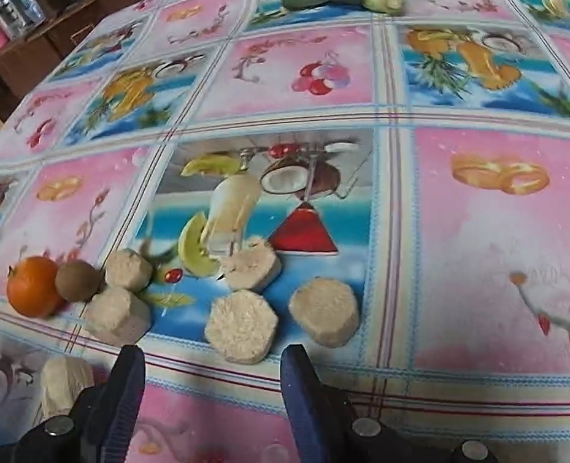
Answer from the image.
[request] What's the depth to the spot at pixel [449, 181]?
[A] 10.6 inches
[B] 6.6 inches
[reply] B
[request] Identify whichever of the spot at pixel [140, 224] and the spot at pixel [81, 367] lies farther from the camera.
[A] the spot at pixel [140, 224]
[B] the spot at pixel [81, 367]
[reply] A
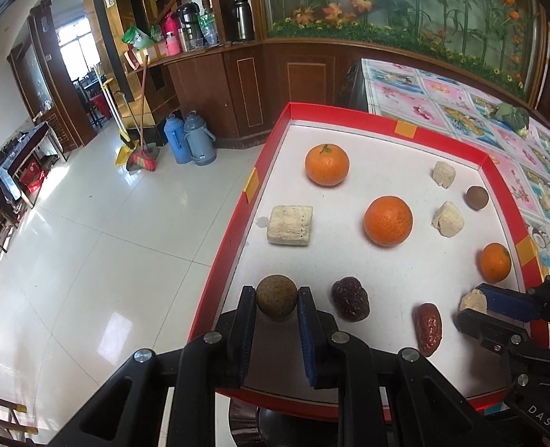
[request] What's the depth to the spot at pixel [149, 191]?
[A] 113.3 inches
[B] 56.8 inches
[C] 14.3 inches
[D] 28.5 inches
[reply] B
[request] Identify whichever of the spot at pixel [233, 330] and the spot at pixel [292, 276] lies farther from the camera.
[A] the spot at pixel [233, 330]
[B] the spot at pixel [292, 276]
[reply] B
